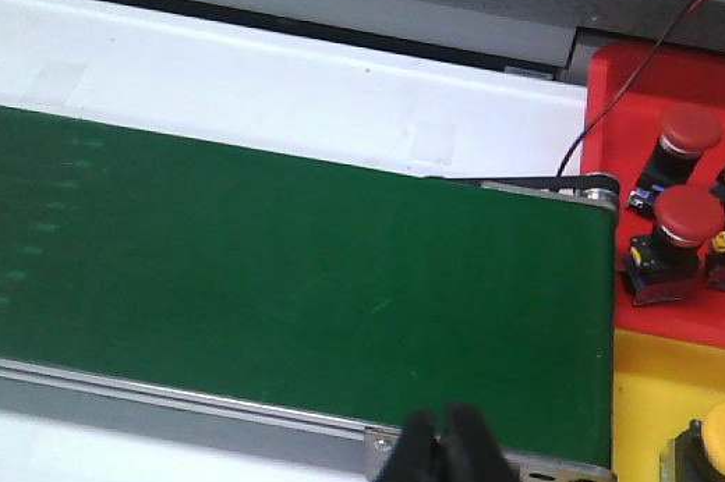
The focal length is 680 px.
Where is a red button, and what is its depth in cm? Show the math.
Pixel: (689, 215)
Opposite edges: (666, 190), (711, 238)
Size in the image = √((711 − 666)² + (238 − 190)²) = 66 px
Actual size ≈ 3.6 cm
Depth = focal length × actual size / size in the image = 680 × 3.6 / 66 = 37.1 cm
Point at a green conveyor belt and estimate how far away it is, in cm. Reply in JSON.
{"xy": [163, 259], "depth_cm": 34.2}
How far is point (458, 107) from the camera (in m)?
0.52
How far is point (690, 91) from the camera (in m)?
0.53
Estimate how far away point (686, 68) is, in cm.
50.9
